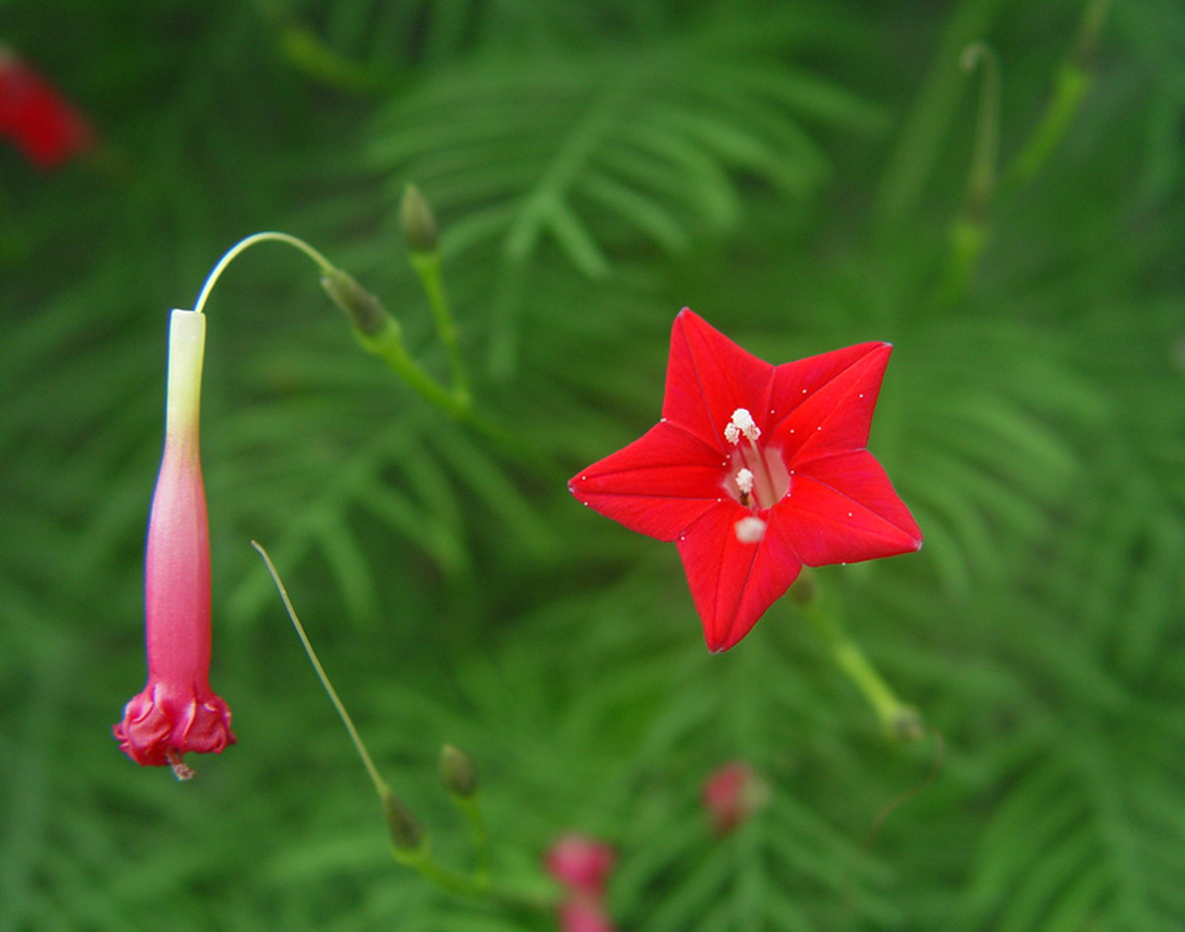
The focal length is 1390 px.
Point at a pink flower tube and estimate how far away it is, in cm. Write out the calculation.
Location: (177, 587)
Opposite edges: (177, 774), (185, 311)
Size in pixels = √((185 - 177)² + (774 - 311)²) = 463 px
Physical size ≈ 2.7 cm
Distance = focal length · physical size / size in pixels = 1390 · 2.7 / 463 = 8.1 cm
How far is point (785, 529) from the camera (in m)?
0.082
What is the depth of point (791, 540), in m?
0.082
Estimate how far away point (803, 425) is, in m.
0.087
